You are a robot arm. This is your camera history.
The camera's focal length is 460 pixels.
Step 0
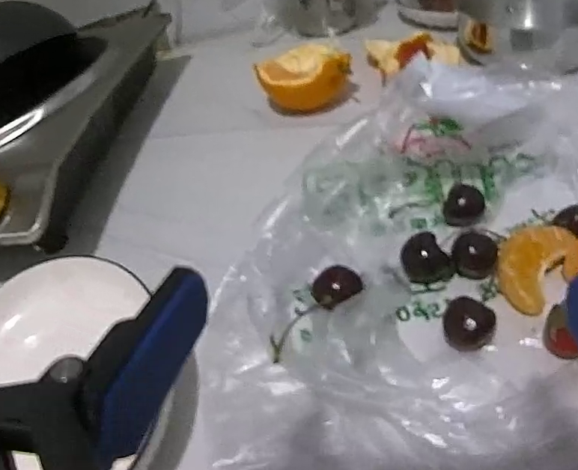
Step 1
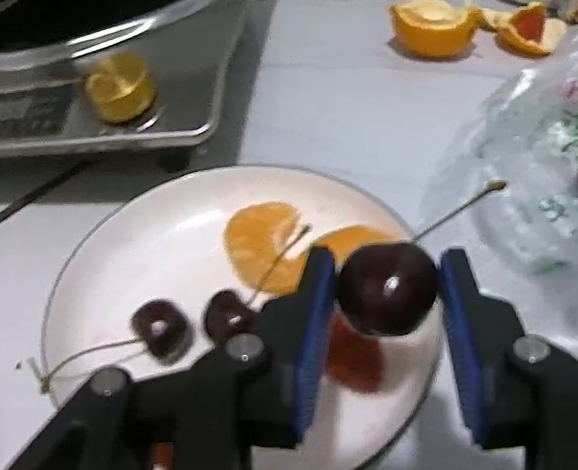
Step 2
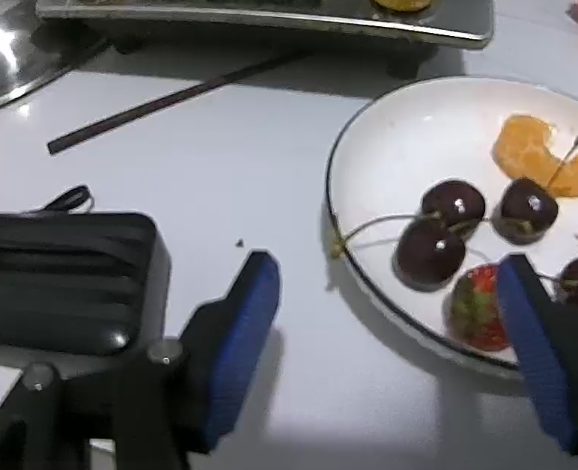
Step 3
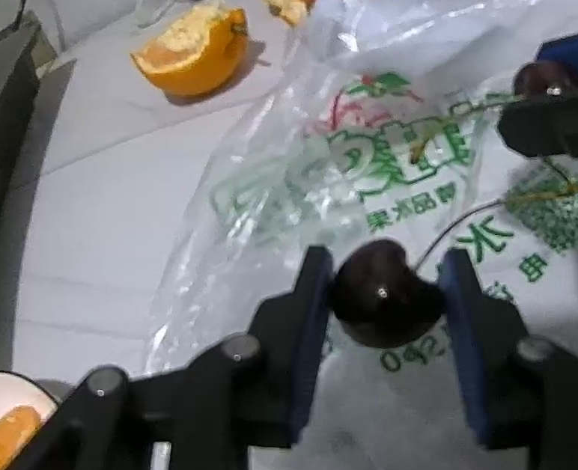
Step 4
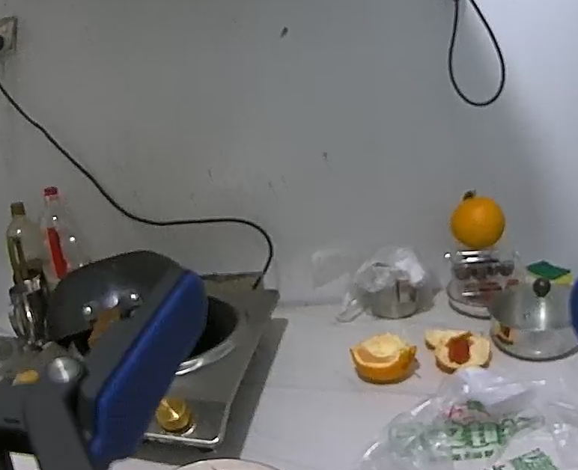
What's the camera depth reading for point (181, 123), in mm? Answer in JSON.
{"result_mm": 864}
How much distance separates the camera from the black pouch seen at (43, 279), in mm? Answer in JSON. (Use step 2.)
{"result_mm": 171}
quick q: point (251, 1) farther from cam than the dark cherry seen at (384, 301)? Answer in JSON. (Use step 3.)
{"result": true}
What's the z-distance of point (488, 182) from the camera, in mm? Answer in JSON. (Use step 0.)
{"result_mm": 304}
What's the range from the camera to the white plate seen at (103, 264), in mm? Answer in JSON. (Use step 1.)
{"result_mm": 235}
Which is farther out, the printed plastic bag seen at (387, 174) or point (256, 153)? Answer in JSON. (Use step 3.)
{"result": "printed plastic bag seen at (387, 174)"}
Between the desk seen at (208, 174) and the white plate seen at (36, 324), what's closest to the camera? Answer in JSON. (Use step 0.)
{"result": "white plate"}
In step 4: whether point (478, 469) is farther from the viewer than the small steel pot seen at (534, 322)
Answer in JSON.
{"result": false}
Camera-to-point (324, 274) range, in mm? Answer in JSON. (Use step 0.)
{"result_mm": 257}
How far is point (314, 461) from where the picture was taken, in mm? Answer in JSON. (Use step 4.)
{"result_mm": 495}
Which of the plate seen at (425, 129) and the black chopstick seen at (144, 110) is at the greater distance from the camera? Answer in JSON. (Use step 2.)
{"result": "black chopstick"}
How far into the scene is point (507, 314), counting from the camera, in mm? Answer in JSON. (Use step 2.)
{"result_mm": 106}
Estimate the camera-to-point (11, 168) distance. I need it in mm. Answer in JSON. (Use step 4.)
{"result_mm": 929}
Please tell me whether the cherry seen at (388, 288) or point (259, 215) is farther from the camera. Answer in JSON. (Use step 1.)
{"result": "point (259, 215)"}
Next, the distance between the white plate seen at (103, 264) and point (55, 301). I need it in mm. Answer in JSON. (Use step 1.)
{"result_mm": 38}
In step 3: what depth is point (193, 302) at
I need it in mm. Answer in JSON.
{"result_mm": 204}
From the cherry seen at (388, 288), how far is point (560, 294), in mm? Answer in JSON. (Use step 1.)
{"result_mm": 151}
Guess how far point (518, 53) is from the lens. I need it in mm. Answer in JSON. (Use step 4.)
{"result_mm": 764}
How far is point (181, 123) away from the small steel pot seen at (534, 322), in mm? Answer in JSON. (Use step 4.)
{"result_mm": 712}
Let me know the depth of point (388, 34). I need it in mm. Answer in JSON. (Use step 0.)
{"result_mm": 549}
